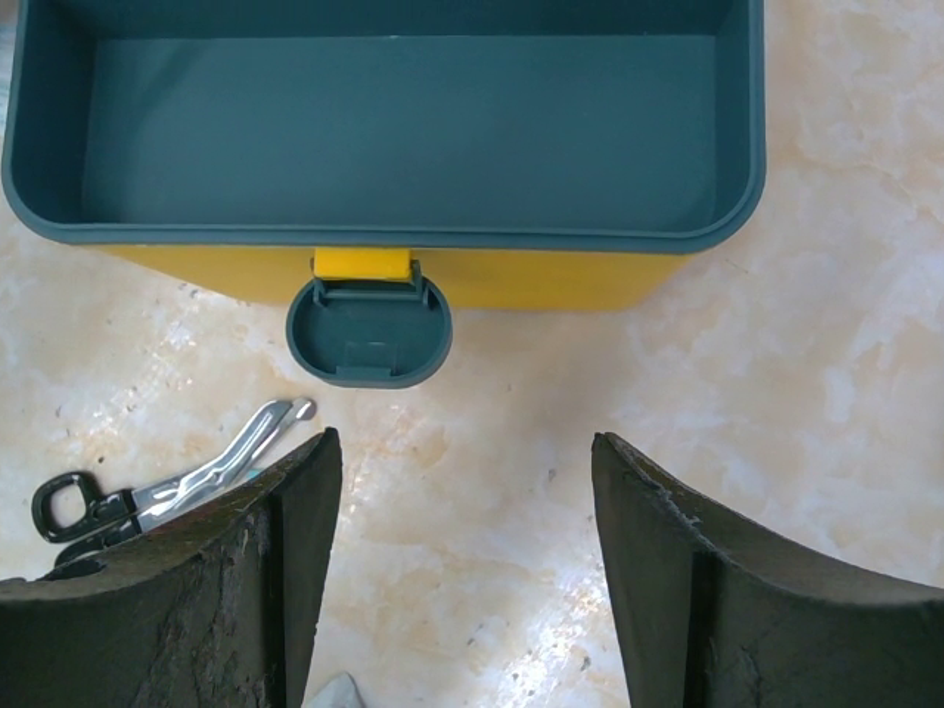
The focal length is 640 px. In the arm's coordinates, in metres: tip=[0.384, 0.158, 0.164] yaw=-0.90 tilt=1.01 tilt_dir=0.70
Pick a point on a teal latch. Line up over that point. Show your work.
Teal latch: at (366, 325)
Going straight down, the gripper lands at: (487, 448)
Error right in the picture ≈ -0.033 m
Error up in the picture ≈ 0.036 m
Picture right, in the arm's axes = (cos(yaw), sin(yaw)) = (cos(-0.90), sin(-0.90)) = (0.622, -0.783)
Picture up, in the arm's axes = (-sin(yaw), cos(yaw)) = (0.783, 0.622)
Move = error right × picture right + error up × picture up = -0.033 × (0.622, -0.783) + 0.036 × (0.783, 0.622) = (0.008, 0.048) m
Target = tip + move = (0.384, 0.158) + (0.008, 0.048) = (0.392, 0.206) m
Distance to move = √(0.008² + 0.048²) = 0.049 m
Lined up to begin with (within 0.02 m)? 0.049 ≥ 0.02, so no
